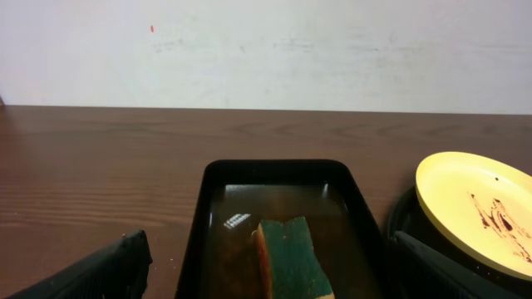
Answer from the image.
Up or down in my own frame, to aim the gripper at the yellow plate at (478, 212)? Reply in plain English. For pointing at the yellow plate at (478, 212), the required vertical shift in the gripper's own frame is down.
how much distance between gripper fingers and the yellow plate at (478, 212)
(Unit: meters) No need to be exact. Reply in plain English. The gap between the jaw tips and the yellow plate at (478, 212) is about 0.35 meters.
